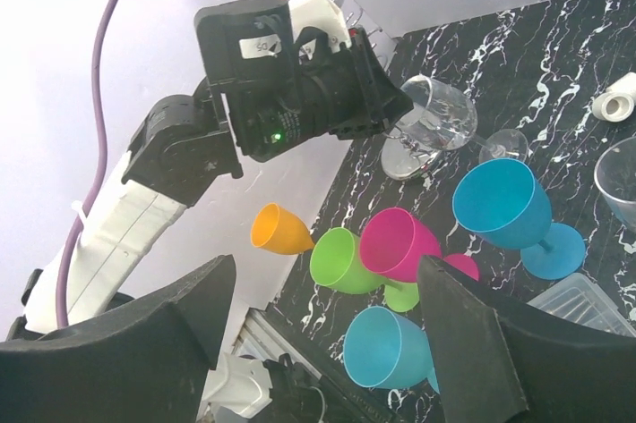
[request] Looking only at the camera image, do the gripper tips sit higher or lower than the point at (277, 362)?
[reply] Higher.
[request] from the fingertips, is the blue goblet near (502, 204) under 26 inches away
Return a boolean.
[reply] True
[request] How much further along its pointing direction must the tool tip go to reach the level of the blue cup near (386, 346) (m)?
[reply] ~0.092 metres.
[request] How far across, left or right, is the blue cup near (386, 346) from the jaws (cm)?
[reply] Right: 7.0 centimetres.
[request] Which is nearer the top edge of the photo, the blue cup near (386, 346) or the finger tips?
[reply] The finger tips.
